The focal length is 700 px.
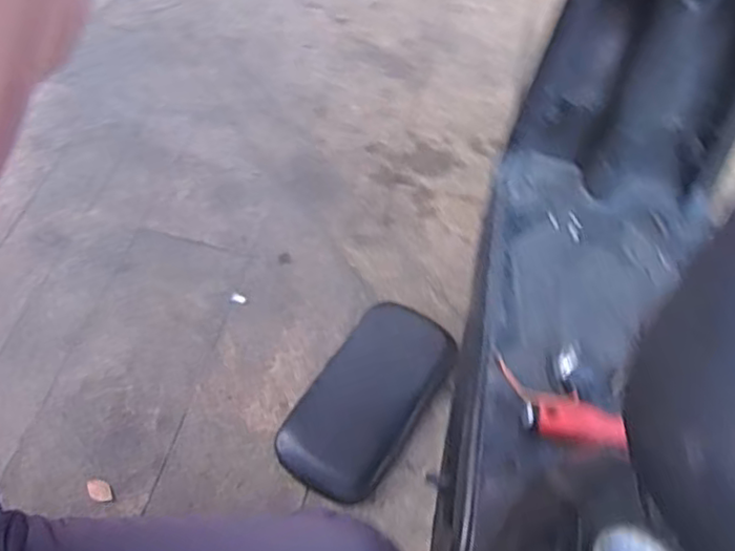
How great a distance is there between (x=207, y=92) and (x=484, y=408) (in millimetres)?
917

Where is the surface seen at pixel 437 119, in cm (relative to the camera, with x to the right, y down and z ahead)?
(13.6, -30.8, 138.3)

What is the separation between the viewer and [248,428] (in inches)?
38.72

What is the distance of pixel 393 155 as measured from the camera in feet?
4.323

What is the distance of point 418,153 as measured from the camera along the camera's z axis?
1330 mm

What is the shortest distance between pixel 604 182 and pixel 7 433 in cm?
85.0

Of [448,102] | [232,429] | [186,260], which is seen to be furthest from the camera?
[448,102]

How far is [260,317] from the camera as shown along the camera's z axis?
1.086m

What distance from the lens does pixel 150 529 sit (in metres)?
0.530

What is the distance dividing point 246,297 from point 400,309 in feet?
0.802

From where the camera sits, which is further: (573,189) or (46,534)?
(573,189)

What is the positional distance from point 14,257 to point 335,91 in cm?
68.5

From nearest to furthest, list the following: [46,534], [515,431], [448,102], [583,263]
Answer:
1. [46,534]
2. [515,431]
3. [583,263]
4. [448,102]

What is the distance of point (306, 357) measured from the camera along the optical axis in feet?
3.467

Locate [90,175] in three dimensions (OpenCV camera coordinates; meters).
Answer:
(-0.488, -0.176, 1.194)

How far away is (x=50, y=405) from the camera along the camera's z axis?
0.955 meters

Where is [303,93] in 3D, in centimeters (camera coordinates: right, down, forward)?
(-12.8, -36.3, 138.3)

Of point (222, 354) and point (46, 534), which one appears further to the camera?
point (222, 354)

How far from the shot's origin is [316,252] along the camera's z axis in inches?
46.16

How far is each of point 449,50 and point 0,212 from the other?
94.5 centimetres

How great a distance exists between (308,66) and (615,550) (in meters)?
1.197

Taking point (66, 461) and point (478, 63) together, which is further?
point (478, 63)

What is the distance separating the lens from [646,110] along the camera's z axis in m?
0.861
